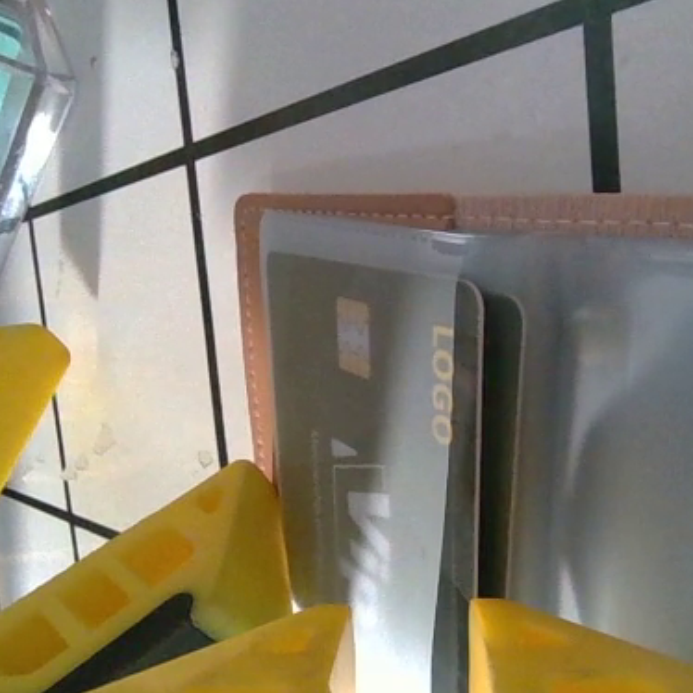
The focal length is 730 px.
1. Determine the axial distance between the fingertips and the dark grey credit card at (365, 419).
3.6 cm
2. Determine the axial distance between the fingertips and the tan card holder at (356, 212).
5.6 cm
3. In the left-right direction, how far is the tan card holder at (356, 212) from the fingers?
left 0.8 cm
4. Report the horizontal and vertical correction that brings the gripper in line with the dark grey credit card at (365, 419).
left 0.7 cm, then up 1.2 cm
